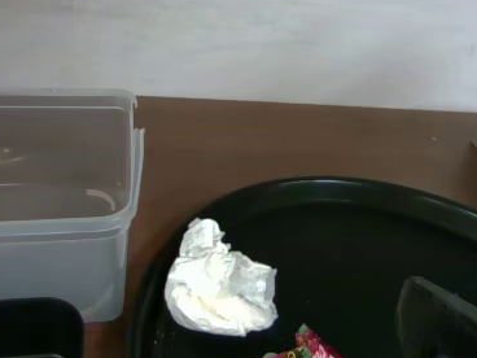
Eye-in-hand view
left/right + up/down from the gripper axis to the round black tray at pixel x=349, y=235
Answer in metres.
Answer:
It's 0.135 m to the right and 0.162 m down in the gripper's frame.
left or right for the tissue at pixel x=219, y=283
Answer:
Right for the tissue at pixel x=219, y=283.
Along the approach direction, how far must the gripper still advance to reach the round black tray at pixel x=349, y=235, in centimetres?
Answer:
23.8 cm ahead.
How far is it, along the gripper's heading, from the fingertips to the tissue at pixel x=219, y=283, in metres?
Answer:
0.148 m in the pointing direction.
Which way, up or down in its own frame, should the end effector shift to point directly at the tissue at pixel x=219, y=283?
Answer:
In the tool frame, pointing straight at the tissue at pixel x=219, y=283 requires the gripper to move down.
